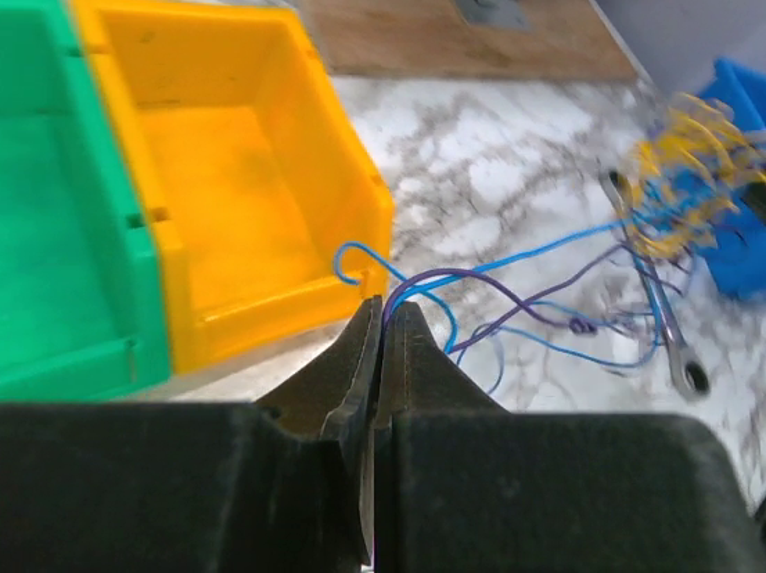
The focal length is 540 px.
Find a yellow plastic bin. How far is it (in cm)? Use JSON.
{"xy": [255, 177], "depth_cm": 34.6}
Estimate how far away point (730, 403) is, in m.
0.48
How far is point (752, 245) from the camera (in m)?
0.52
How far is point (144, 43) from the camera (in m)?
0.28
